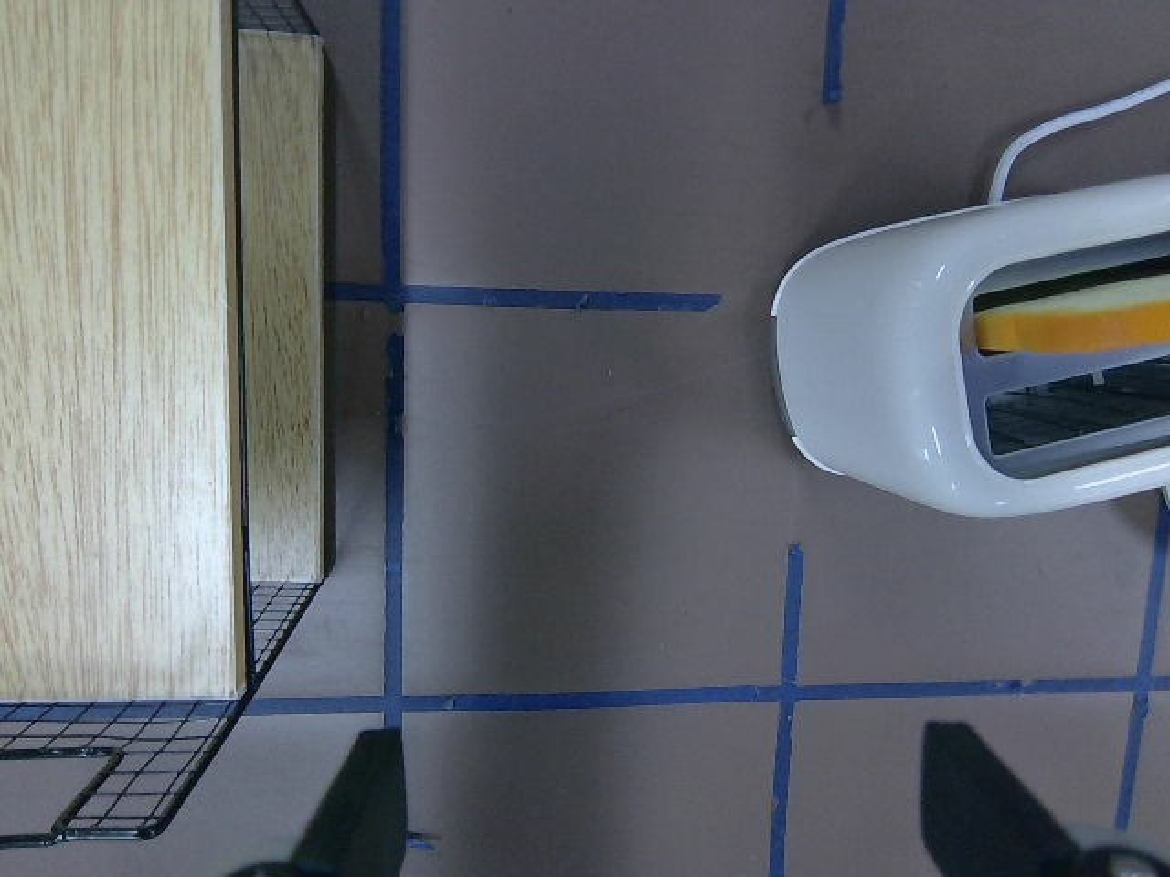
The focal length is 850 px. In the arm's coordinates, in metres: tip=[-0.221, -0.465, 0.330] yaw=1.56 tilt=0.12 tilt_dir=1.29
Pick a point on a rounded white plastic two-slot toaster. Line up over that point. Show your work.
Rounded white plastic two-slot toaster: pixel (896, 402)
Where the gripper would land: (543, 462)
Error right in the image ≈ 0.141 m
Error up in the image ≈ 0.045 m
Image right, in the arm's axes = (cos(yaw), sin(yaw)) = (cos(1.56), sin(1.56)) = (0.011, 1.000)
Image up, in the arm's axes = (-sin(yaw), cos(yaw)) = (-1.000, 0.011)
Move = error right × image right + error up × image up = 0.141 × (0.011, 1.000) + 0.045 × (-1.000, 0.011) = (-0.043, 0.141) m
New position = tip + move = (-0.221, -0.465) + (-0.043, 0.141) = (-0.264, -0.324) m
Distance to move = √((-0.043)² + 0.141²) = 0.147 m
Lined up already (within 0.02 m)? 0.147 ≥ 0.02, so no
